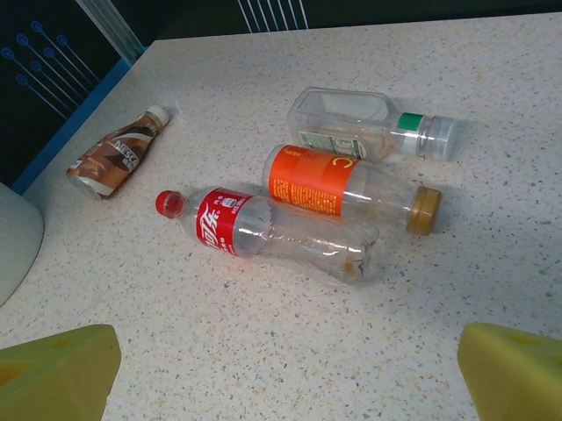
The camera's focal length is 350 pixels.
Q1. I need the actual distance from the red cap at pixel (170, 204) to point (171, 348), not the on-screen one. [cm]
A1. 14.8

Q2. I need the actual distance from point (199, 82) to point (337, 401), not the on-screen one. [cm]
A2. 50.6

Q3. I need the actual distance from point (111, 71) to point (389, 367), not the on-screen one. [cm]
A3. 78.6

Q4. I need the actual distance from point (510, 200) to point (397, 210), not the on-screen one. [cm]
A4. 10.1

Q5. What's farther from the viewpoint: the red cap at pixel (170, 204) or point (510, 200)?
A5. red cap at pixel (170, 204)

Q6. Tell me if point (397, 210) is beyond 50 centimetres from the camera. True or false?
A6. False

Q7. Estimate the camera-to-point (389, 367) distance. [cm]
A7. 25.8

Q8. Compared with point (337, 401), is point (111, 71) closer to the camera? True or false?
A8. False

